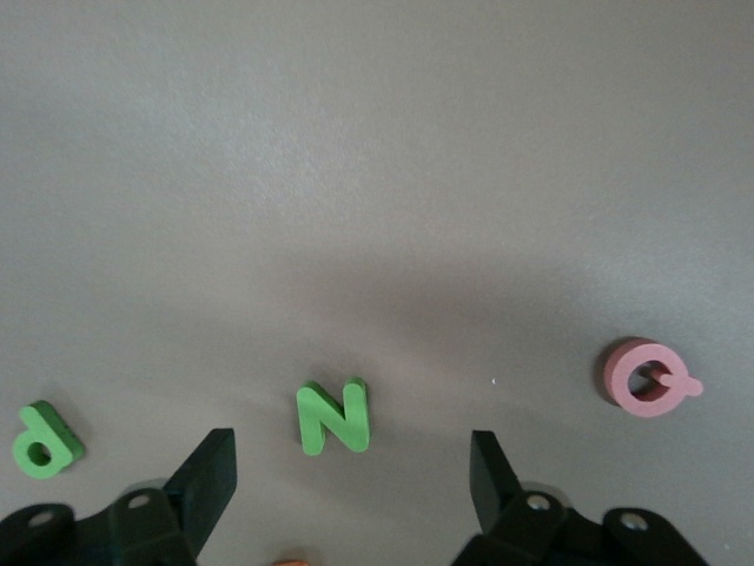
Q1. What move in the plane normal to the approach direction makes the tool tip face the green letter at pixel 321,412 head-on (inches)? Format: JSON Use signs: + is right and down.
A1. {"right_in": -0.6, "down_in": -0.2}

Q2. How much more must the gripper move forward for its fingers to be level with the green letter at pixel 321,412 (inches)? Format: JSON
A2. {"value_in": 1.4}

